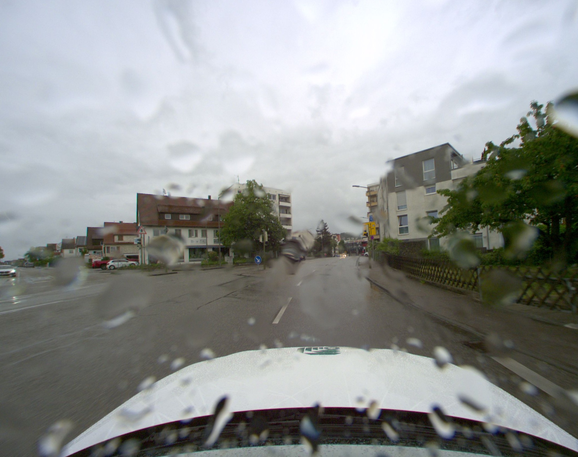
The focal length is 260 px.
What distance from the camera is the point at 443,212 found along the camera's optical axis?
427 inches

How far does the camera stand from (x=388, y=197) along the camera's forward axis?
31510 mm

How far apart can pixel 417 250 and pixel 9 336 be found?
1976 centimetres

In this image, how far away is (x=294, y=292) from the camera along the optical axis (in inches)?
374

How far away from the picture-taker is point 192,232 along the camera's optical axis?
48.5 m

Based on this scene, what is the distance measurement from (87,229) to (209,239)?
167 feet

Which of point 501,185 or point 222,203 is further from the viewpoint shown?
point 222,203

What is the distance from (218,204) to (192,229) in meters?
9.17

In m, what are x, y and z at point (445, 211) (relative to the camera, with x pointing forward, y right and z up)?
(10.85, 6.78, 0.73)

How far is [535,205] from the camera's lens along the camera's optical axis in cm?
827

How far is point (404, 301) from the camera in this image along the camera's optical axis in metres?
7.02

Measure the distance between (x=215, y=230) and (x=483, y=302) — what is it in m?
48.1

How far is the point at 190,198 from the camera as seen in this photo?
5403 centimetres

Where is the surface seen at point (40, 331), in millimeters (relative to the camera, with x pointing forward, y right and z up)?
(5826, -5059, -2119)

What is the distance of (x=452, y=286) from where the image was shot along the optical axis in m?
7.37

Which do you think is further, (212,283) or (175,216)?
(175,216)

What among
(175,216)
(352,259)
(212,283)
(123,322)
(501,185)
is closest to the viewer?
(123,322)

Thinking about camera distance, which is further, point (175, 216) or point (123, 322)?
point (175, 216)

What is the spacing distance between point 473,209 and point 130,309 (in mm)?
12402

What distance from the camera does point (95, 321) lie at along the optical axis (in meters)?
6.56

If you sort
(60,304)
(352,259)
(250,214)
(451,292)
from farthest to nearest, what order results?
1. (250,214)
2. (352,259)
3. (60,304)
4. (451,292)

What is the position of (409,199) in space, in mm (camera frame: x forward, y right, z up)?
(29598, 14075, 3345)

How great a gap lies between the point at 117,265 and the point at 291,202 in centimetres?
3714
